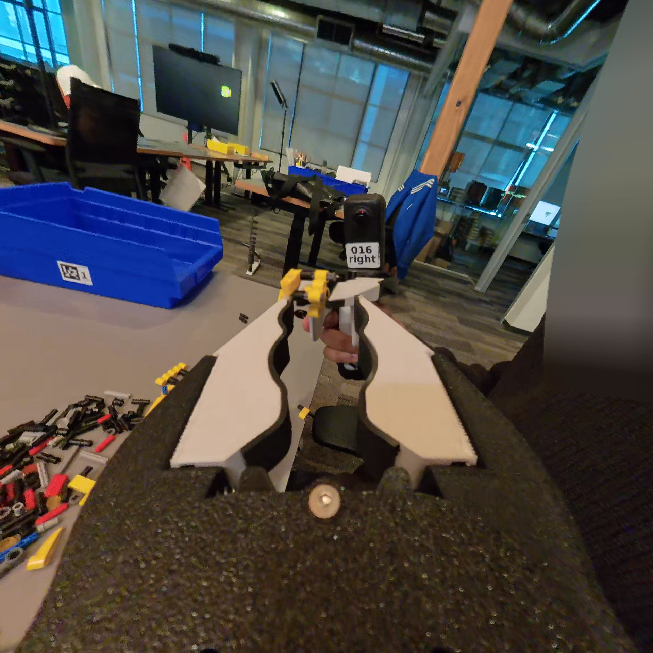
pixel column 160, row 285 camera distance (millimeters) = 401
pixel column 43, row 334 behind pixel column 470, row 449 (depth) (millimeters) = 262
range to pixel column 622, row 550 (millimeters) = 150
